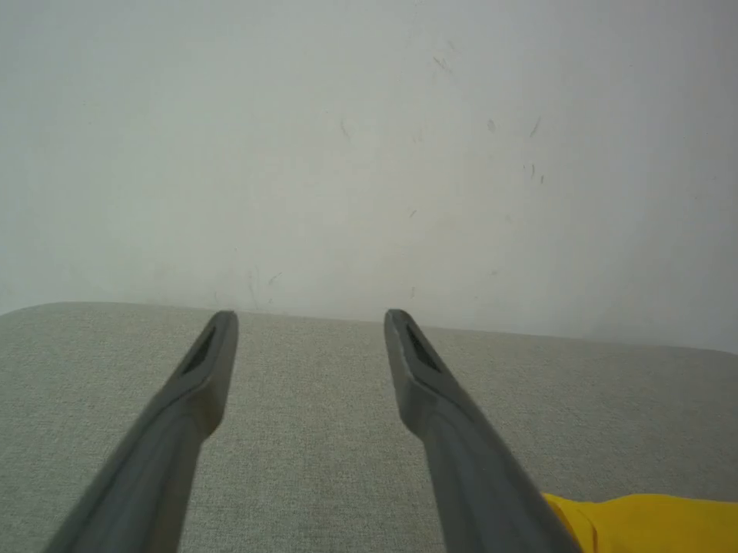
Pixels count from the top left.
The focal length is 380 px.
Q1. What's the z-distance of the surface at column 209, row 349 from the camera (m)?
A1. Approx. 0.08m

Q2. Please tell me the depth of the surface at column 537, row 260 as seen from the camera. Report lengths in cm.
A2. Approx. 64cm

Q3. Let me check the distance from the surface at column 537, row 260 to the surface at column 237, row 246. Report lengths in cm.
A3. Approx. 48cm

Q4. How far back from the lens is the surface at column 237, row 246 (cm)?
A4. Approx. 58cm

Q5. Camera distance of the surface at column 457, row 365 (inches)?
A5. Approx. 16in

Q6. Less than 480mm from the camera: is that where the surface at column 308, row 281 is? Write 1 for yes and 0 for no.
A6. 0

